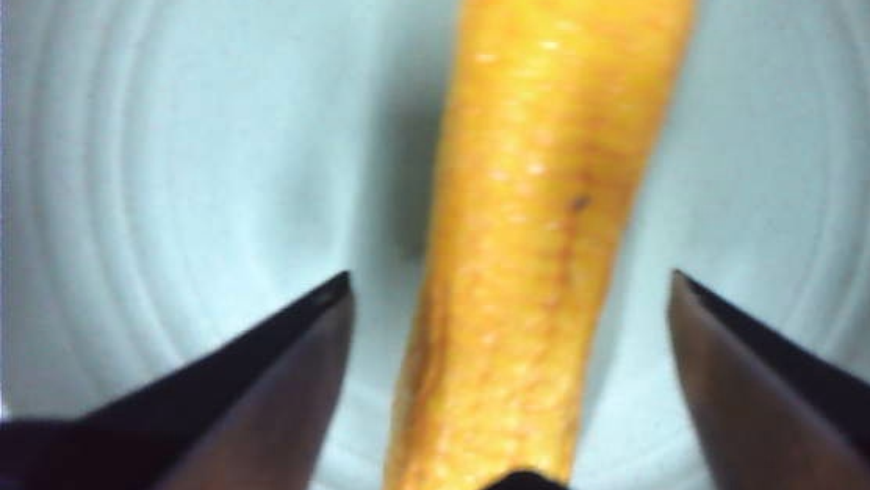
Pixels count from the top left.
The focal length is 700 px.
<question>From which side should air be blown at the yellow-orange corn to move it away from the photo's middle, left or right? Return JSON.</question>
<answer>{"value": "left"}</answer>
<question>Suppose a toy car drives from the yellow-orange corn straight to the photo's right side. Does it have to cross the middle of the photo? Return JSON.</question>
<answer>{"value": "no"}</answer>
